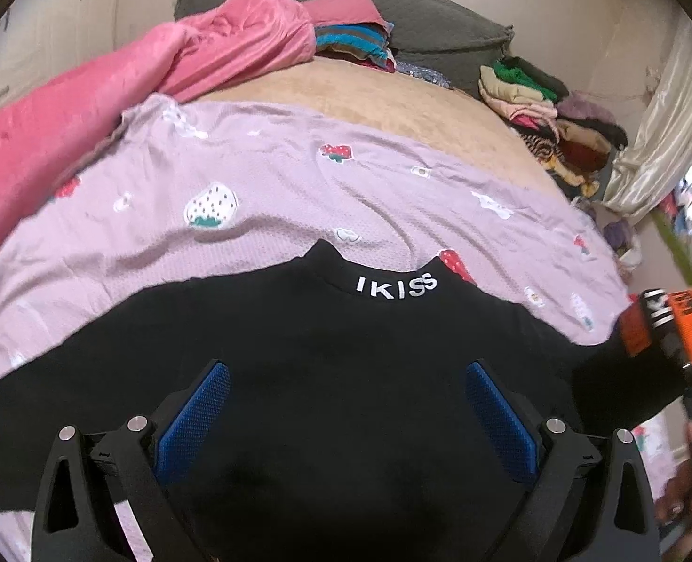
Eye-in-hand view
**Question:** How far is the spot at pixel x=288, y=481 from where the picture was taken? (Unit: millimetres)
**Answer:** 149

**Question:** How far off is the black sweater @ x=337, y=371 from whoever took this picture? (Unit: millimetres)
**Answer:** 205

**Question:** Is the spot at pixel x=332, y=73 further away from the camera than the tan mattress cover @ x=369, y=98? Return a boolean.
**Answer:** True

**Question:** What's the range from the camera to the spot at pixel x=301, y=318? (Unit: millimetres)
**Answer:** 228

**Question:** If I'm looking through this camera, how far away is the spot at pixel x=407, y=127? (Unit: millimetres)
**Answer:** 658

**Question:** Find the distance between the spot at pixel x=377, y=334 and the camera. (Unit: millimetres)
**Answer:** 239

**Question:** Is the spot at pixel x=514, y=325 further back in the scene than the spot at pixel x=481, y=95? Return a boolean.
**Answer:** False

